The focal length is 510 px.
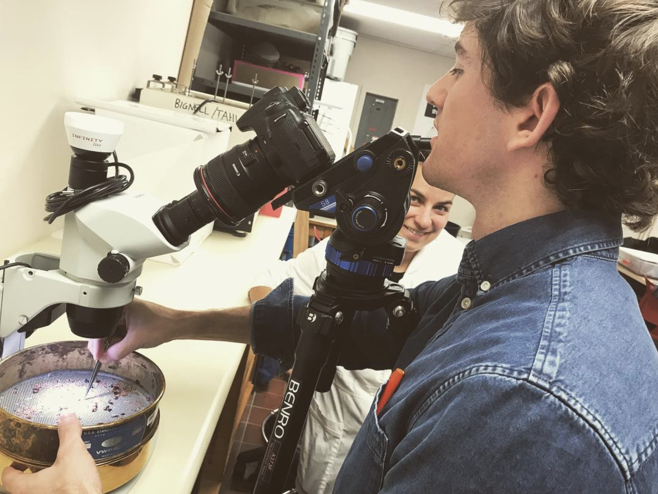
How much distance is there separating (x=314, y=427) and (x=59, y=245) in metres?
0.89

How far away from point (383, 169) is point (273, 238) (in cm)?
149

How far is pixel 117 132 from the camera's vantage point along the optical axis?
0.77m

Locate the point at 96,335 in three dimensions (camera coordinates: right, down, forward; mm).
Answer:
(-357, 136, 781)

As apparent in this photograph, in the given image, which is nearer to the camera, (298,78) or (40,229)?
(40,229)

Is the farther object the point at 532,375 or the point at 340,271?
the point at 340,271

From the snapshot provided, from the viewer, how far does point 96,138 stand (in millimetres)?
734

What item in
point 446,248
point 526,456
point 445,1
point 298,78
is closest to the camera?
point 526,456

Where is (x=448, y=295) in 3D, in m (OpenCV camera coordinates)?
(0.21, 0.08, 0.89)

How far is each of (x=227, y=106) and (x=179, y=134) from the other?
1.29 ft

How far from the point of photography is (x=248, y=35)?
277 cm

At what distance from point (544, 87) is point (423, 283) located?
1.50 feet

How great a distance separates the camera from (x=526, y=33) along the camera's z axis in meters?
0.71

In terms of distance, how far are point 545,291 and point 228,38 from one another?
2620mm

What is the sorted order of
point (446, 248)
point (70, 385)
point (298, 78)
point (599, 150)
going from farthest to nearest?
point (298, 78), point (446, 248), point (70, 385), point (599, 150)

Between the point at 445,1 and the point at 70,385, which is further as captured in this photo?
the point at 445,1

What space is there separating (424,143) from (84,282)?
54 cm

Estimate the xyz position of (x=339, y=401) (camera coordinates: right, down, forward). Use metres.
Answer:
(0.03, 0.45, 1.47)

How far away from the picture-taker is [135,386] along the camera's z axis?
2.83 feet

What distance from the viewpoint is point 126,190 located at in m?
0.81

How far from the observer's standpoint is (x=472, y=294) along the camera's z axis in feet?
2.35

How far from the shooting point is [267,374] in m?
2.50

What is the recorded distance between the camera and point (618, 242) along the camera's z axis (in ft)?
2.18
